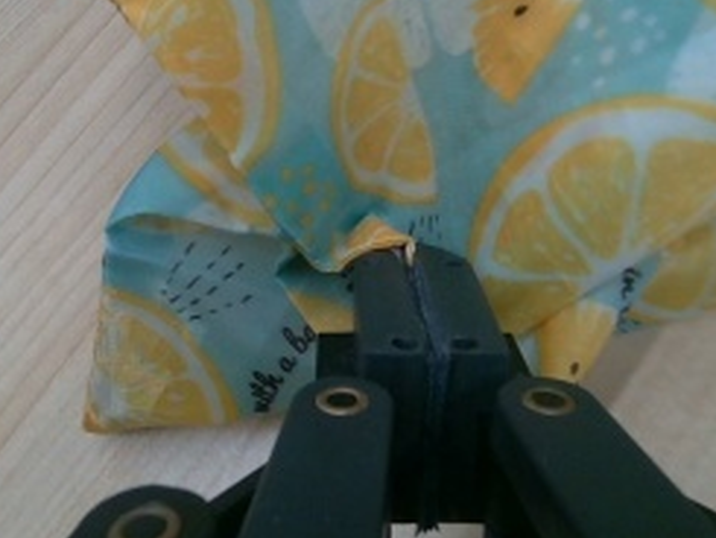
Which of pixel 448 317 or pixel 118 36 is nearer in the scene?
pixel 448 317

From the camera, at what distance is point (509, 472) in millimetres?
69

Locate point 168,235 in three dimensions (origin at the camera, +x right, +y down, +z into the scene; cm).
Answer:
(-3.5, -0.6, 11.6)

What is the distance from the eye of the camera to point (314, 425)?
0.222ft

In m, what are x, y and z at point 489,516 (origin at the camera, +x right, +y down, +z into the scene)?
(0.016, 0.030, 0.078)

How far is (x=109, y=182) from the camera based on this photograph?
0.166 metres

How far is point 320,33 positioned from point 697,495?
0.368ft

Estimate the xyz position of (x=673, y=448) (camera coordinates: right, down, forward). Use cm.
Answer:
(6.0, 3.4, 12.2)

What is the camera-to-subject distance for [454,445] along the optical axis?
81 millimetres

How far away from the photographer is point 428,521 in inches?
3.29

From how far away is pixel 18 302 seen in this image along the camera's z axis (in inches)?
6.29

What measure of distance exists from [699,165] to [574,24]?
35 millimetres

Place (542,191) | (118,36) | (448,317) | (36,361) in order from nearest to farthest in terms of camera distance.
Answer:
(448,317) < (542,191) < (36,361) < (118,36)

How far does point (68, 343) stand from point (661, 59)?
14.4cm

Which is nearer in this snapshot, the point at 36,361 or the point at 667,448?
the point at 667,448

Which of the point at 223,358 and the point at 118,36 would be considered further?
the point at 118,36

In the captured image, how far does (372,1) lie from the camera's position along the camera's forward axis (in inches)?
4.75

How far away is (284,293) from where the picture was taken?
0.379 ft

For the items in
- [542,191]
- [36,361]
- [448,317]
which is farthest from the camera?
[36,361]

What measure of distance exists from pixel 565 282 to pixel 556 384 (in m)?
0.031

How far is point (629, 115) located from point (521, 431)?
0.076m

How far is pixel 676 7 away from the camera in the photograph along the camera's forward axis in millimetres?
117

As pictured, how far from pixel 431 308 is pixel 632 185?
5.5 cm
